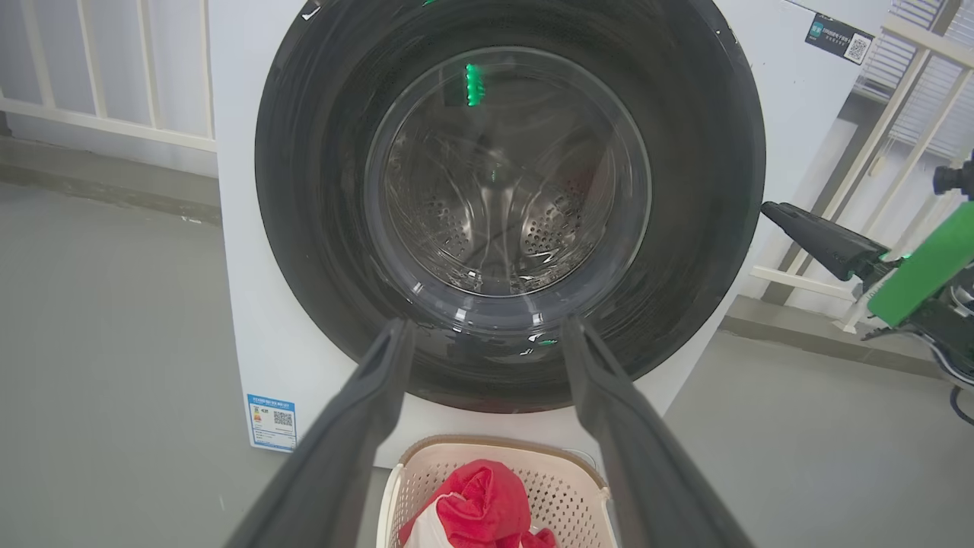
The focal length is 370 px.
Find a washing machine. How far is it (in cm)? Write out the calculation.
Location: (505, 162)
Endpoints: (224, 233), (768, 233)
Size in the image = 768 − 224 = 544 px
Real size ≈ 60.6 cm
Distance = focal length × real size / size in the image = 370 × 60.6 / 544 = 41.2 cm
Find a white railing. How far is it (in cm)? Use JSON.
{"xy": [154, 132], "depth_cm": 117.4}
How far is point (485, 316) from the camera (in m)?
0.482
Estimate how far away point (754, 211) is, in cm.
33.8
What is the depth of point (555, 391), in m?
0.450
